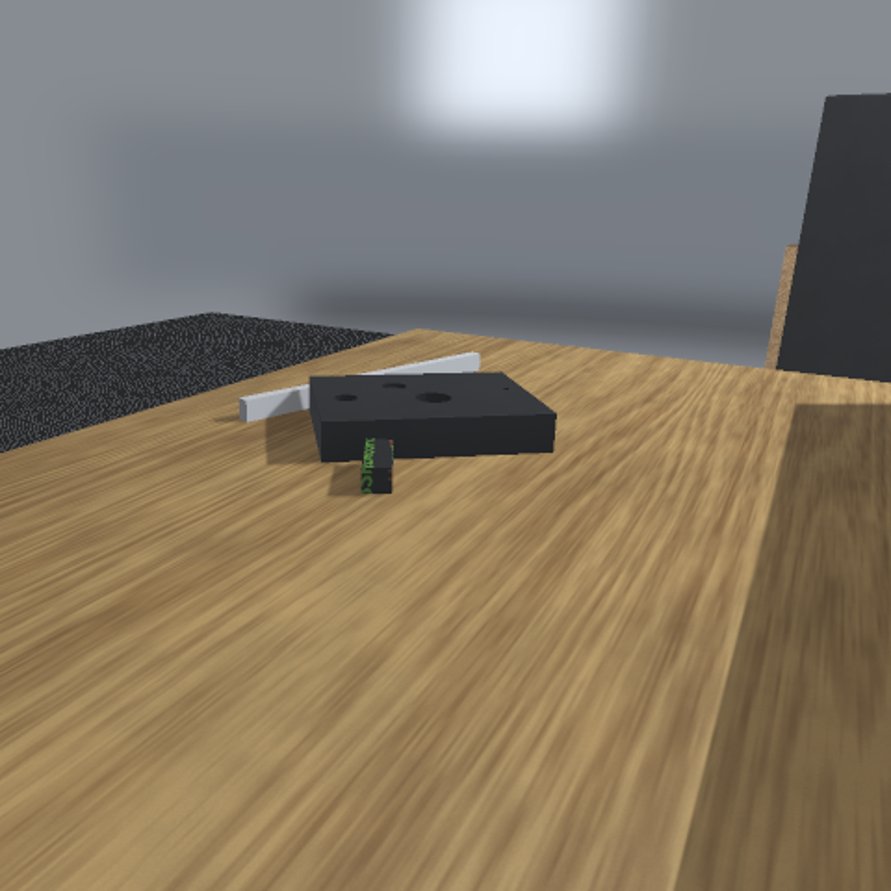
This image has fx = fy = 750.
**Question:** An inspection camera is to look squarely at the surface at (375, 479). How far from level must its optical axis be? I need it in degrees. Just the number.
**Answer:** 0

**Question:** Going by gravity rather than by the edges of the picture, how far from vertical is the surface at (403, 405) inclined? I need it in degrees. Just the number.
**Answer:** 90

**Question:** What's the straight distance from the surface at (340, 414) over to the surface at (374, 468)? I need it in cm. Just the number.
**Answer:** 7.8

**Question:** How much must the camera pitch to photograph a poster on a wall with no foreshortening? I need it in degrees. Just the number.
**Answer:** 19

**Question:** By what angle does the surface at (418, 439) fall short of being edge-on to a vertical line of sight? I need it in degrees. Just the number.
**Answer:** 0

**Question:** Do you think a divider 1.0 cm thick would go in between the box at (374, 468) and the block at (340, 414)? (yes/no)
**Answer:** No.

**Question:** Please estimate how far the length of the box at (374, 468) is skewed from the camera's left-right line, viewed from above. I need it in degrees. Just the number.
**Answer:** 87

